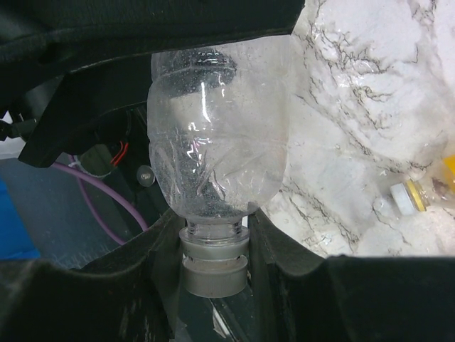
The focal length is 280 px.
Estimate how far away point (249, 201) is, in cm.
10.9
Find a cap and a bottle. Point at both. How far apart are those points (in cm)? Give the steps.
Cap: at (400, 195), depth ≈ 24.9 cm
Bottle: at (217, 113), depth ≈ 9.8 cm
Gap across the image ≈ 16.4 cm
Depth gap = 24.9 - 9.8 = 15.1 cm
Straight-line distance = √(gap across the image² + depth gap²) = √(16.4² + 15.1²) = 22.3 cm
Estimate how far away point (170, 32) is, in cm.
7.7
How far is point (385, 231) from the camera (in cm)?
29.0
